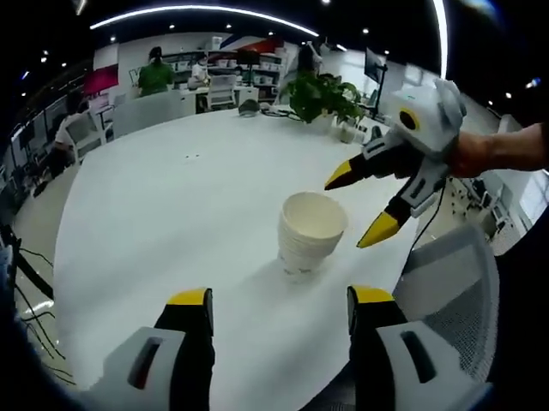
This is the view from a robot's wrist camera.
the spot at x=225, y=66 camera distance: 3.39 m
camera-to-spot at x=262, y=73 distance: 4.04 m
the spot at x=264, y=98 distance from viewpoint: 4.44 m
camera range to the spot at x=370, y=247: 0.32 m
camera range to the spot at x=327, y=243: 0.19 m
3D dist the spot at x=225, y=66 to the spot at x=252, y=90: 2.07 m
